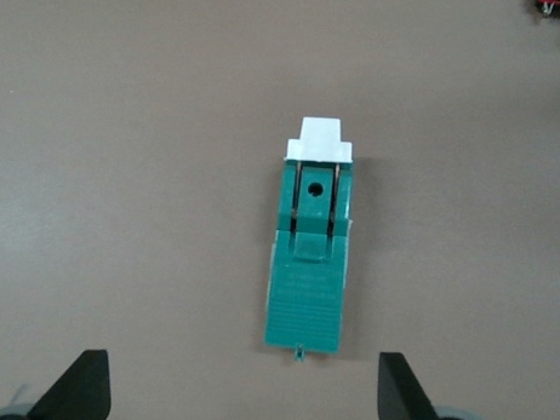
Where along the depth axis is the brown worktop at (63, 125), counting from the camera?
34.1 cm.

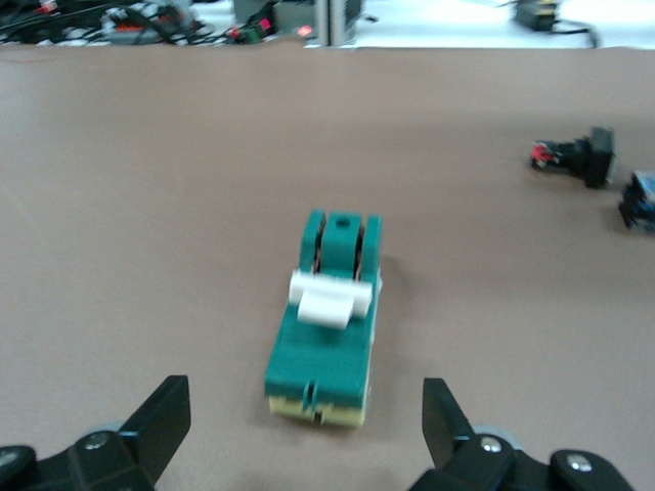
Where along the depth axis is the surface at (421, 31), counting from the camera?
76.0 cm.

